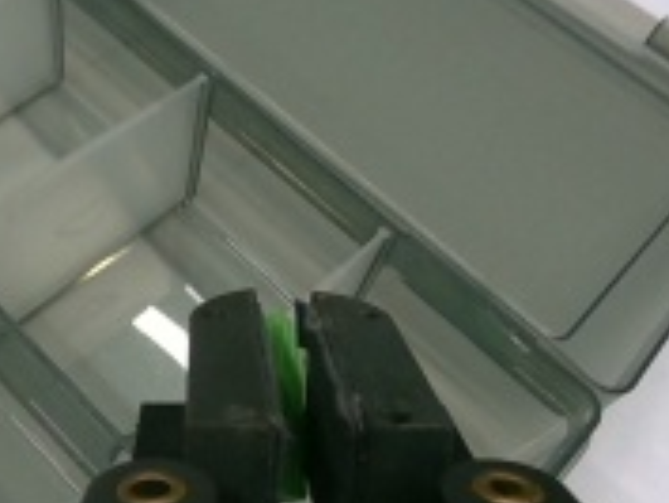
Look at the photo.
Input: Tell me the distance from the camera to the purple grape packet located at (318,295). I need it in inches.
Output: I can't find the purple grape packet in this picture.
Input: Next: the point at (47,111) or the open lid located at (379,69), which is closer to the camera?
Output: Should be the point at (47,111).
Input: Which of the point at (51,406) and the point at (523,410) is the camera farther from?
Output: The point at (523,410) sits farther back.
